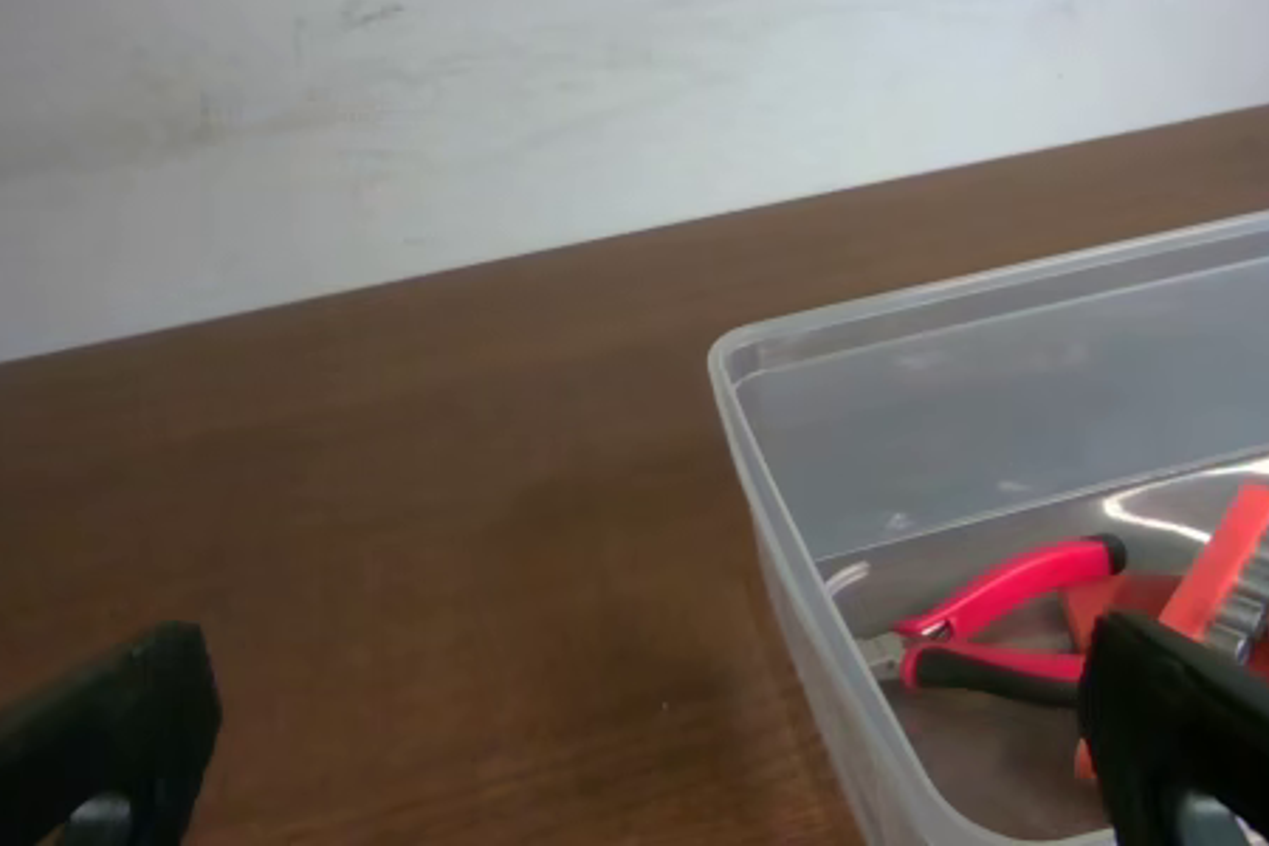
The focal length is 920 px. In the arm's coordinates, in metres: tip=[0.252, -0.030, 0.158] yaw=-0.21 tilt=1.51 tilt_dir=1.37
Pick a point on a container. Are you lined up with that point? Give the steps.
Container: pixel (1005, 410)
Spot straight below the gripper: below the image
Error right in the image: about 0.109 m
Error up in the image: about 0.201 m
Image right, in the arm's axes = (cos(yaw), sin(yaw)) = (cos(-0.21), sin(-0.21)) = (0.978, -0.208)
Image up, in the arm's axes = (-sin(yaw), cos(yaw)) = (0.208, 0.978)
Move = error right * image right + error up * image up = 0.109 * (0.978, -0.208) + 0.201 * (0.208, 0.978) = (0.148, 0.174) m
Target = tip + move = (0.252, -0.030) + (0.148, 0.174) = (0.400, 0.144) m
Length of the move = sqrt(0.148^2 + 0.174^2) = 0.228 m
Lined up (within 0.02 m)? 0.228 >= 0.02, so no
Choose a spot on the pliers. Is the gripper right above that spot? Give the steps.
Pliers: pixel (923, 652)
Spot straight below the gripper: below the image
Error right in the image: about 0.062 m
Error up in the image: about 0.126 m
Image right, in the arm's axes = (cos(yaw), sin(yaw)) = (cos(-0.21), sin(-0.21)) = (0.978, -0.208)
Image up, in the arm's axes = (-sin(yaw), cos(yaw)) = (0.208, 0.978)
Move = error right * image right + error up * image up = 0.062 * (0.978, -0.208) + 0.126 * (0.208, 0.978) = (0.087, 0.110) m
Target = tip + move = (0.252, -0.030) + (0.087, 0.110) = (0.339, 0.080) m
Length of the move = sqrt(0.087^2 + 0.110^2) = 0.140 m
Lined up (within 0.02 m)? 0.140 >= 0.02, so no
